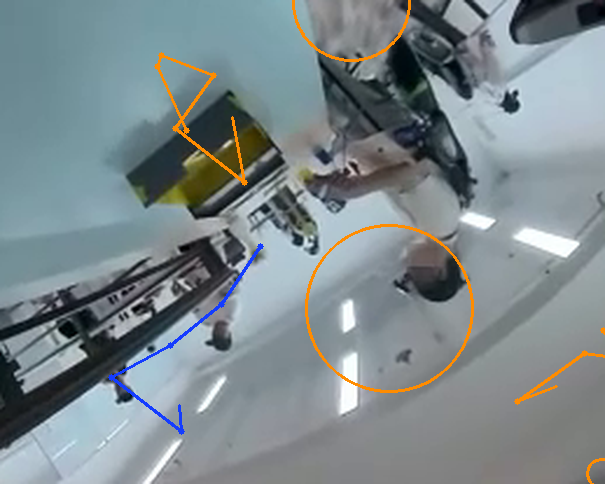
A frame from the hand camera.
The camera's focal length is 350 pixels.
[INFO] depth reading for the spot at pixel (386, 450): 2.14 m
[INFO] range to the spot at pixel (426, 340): 4.78 m
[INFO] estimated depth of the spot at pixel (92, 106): 0.24 m
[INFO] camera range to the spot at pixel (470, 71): 3.25 m
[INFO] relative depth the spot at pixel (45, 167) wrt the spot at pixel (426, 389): -1.82 m
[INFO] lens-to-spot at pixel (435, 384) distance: 2.07 m
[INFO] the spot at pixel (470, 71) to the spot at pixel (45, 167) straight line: 3.88 m
